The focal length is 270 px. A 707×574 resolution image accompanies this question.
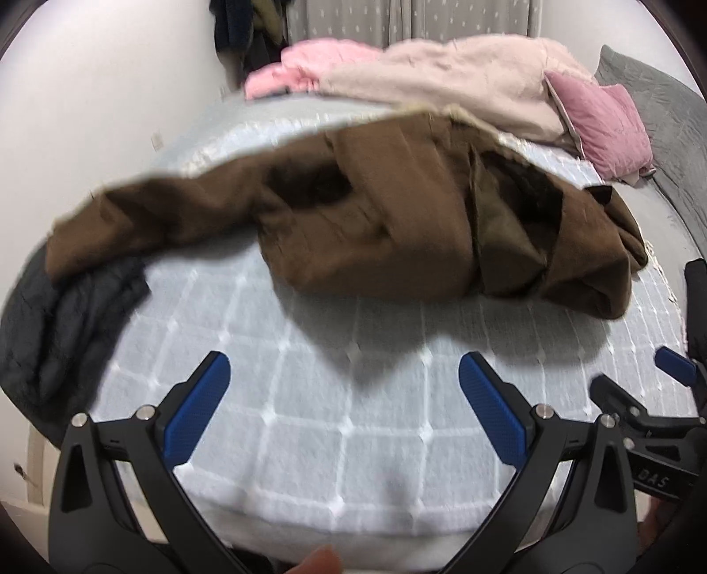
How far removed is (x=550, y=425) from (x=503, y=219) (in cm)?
17.8

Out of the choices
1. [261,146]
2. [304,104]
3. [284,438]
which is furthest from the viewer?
[304,104]

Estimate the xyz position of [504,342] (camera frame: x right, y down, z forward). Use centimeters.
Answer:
(16.5, 6.4, 24.7)

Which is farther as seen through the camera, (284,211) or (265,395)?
(284,211)

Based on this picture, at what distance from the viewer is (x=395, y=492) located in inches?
6.42

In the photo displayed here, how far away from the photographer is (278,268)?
273mm

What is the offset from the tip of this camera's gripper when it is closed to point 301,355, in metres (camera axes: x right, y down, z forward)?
(-0.042, 0.031, 0.107)

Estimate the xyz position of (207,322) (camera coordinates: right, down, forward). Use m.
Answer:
(-0.146, 0.042, 0.255)

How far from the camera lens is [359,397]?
215 mm

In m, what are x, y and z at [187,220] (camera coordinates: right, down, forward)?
(-0.188, -0.073, 0.273)

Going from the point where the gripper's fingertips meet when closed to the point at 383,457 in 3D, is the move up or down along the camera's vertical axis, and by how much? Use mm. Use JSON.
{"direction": "down", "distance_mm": 105}

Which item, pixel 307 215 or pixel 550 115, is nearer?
pixel 307 215

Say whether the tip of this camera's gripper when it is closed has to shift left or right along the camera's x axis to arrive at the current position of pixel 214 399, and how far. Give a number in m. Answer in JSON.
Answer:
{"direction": "left", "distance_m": 0.055}

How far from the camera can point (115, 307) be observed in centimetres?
22.8

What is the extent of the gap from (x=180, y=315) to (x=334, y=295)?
0.571ft

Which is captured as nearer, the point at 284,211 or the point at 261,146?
the point at 284,211

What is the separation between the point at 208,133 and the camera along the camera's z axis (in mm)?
592

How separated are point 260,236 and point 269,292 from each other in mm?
86

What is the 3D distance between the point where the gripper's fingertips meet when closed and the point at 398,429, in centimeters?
11.7

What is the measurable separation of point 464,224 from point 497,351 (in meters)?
0.14

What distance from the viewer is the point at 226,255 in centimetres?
31.0

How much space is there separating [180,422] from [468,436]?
0.710 ft

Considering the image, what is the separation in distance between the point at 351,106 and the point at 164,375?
0.80 m

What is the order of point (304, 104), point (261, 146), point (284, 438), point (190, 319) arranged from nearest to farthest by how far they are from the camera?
point (284, 438) < point (190, 319) < point (261, 146) < point (304, 104)

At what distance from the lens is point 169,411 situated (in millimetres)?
69

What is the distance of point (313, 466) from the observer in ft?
0.58

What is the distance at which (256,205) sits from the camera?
29.9 centimetres
